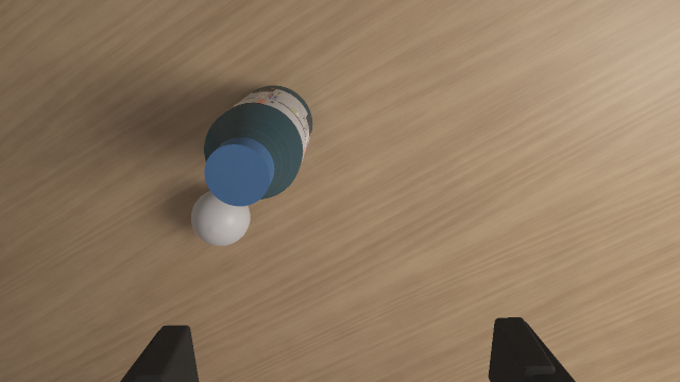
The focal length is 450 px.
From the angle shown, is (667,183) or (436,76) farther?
(667,183)

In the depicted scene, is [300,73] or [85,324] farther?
[85,324]

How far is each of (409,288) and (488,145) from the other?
126mm

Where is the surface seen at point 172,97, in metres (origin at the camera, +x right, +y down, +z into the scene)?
(-0.113, -0.064, 0.302)

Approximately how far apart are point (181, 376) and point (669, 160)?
1.133ft

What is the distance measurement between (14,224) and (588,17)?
42.9 cm

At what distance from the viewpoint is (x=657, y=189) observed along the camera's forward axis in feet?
1.041

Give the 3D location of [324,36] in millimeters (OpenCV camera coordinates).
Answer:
(-10, -99, 286)

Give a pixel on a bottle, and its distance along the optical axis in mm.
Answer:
(257, 145), 206 mm

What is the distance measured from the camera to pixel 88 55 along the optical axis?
0.293 meters

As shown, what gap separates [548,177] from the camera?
31.6 cm

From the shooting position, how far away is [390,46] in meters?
0.287

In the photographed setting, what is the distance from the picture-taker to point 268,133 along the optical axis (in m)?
0.218

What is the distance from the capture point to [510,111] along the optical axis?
300 millimetres

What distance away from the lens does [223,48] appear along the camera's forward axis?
0.290m

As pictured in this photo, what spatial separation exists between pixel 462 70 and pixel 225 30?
0.155m

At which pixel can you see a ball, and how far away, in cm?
[219, 221], 29.2 cm

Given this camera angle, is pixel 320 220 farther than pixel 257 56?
Yes

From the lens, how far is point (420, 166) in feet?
1.035
